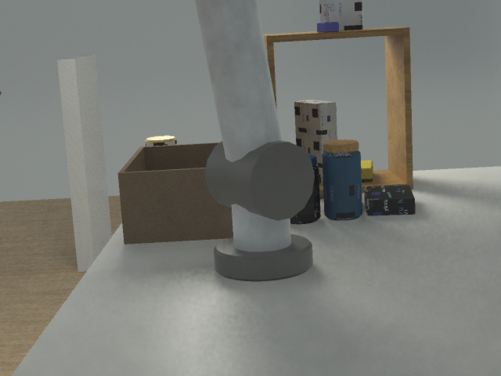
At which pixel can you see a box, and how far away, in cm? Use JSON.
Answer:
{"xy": [389, 200], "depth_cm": 154.2}

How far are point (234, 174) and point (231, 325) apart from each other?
0.800 feet

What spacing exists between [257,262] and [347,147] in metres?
0.383

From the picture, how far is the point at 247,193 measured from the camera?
117.8 cm

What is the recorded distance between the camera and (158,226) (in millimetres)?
1446

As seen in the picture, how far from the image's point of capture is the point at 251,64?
1163 mm

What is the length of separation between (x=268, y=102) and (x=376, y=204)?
43.3 cm

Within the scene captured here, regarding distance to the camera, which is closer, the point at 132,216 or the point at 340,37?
the point at 132,216

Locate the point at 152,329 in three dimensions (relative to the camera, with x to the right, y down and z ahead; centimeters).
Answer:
(-11.7, 16.8, 104.0)

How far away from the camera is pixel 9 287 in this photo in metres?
4.249

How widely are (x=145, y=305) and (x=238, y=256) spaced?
0.498 ft

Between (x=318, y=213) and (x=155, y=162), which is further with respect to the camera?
(x=155, y=162)

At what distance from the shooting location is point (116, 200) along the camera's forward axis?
6233mm

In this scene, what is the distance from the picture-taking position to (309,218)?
1.514 meters

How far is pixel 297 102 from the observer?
5.980 ft

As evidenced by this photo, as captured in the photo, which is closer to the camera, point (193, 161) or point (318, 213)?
point (318, 213)

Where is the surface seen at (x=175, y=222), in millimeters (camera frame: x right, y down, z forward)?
(-124, 56, 1444)

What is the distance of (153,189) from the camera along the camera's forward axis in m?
1.434

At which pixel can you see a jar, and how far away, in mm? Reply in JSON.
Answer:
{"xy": [342, 179], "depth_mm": 1508}
